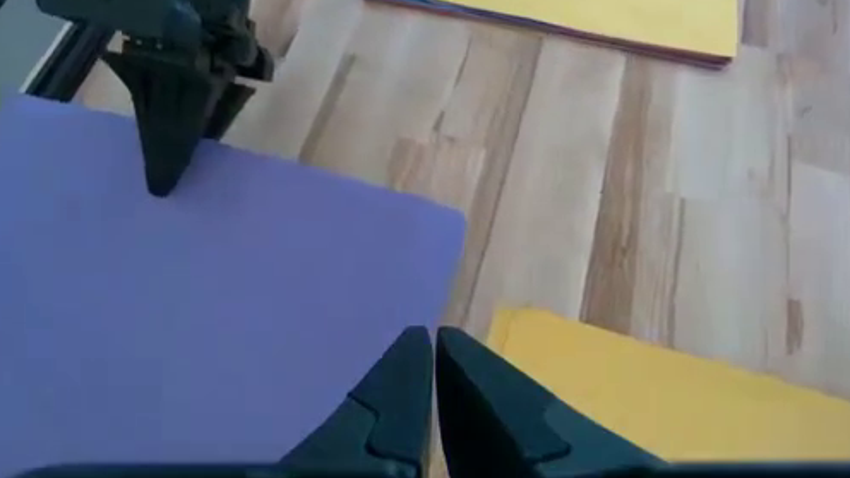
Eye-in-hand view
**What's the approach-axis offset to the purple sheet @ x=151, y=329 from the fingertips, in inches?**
Approximately 8.0 in

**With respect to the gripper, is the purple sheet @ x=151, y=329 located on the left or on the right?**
Left

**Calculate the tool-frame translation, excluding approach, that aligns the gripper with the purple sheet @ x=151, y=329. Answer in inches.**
Left by 6.0 in; down by 3.8 in

